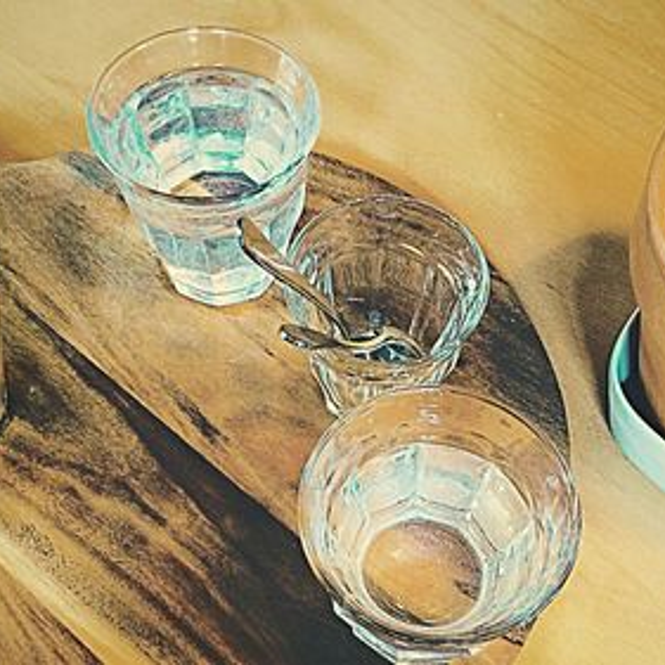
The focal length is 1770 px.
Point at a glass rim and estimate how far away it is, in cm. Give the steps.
Location: (441, 628)
Opposite edges: (299, 486), (576, 557)
Apparent span = √((576 − 299)² + (557 − 486)²) = 286 px
Physical span ≈ 8.5 cm
Distance = focal length × physical span ÷ apparent span = 1770 × 8.5 ÷ 286 = 52.6 cm
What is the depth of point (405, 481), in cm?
59.2
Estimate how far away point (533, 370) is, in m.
0.606
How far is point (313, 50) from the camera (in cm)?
70.9
